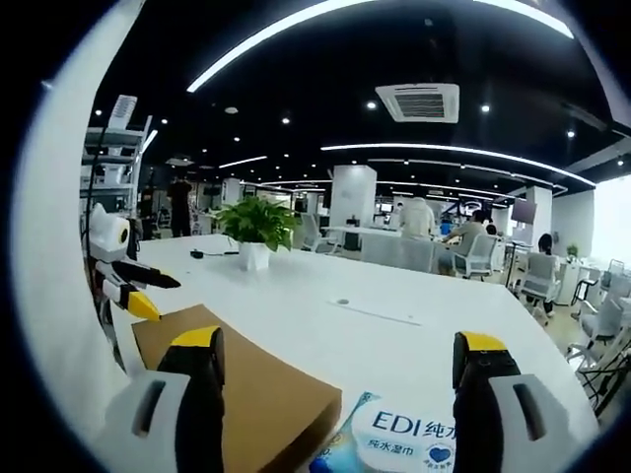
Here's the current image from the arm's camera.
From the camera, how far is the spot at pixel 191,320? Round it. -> around 0.3 m
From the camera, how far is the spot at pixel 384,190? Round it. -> around 5.7 m
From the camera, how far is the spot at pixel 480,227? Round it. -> around 2.2 m
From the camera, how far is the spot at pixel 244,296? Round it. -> around 0.6 m
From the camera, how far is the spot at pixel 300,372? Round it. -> around 0.2 m
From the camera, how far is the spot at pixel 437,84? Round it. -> around 1.5 m
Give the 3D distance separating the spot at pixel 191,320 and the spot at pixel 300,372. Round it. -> around 0.2 m
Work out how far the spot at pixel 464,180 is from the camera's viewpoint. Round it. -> around 4.9 m
